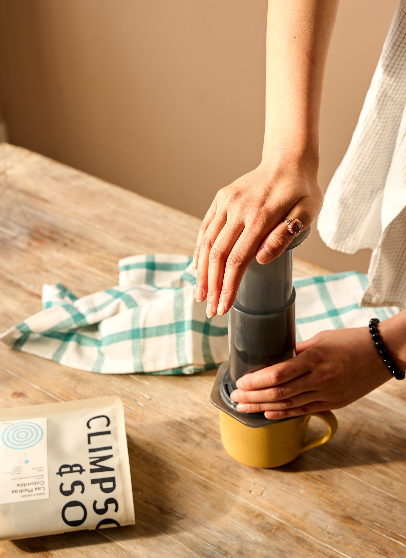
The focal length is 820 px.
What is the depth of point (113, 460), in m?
0.846
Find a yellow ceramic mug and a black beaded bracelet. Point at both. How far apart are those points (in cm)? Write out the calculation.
Yellow ceramic mug: at (273, 439), depth ≈ 84.7 cm
Black beaded bracelet: at (384, 351), depth ≈ 85.3 cm
Difference across the image ≈ 14.7 cm
Depth difference = 85.3 - 84.7 = 0.6 cm
Total distance = √(difference across the image² + depth difference²) = √(14.7² + 0.6²) = 14.7 cm
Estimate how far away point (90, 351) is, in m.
1.018
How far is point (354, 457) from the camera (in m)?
0.898
